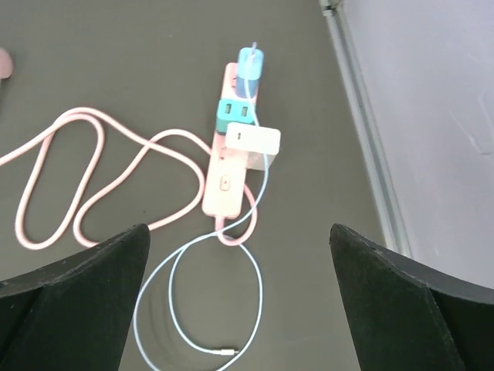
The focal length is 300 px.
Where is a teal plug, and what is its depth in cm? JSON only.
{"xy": [232, 110], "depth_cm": 33.2}
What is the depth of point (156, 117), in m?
0.40
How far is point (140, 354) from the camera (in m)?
0.34
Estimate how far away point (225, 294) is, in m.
0.36
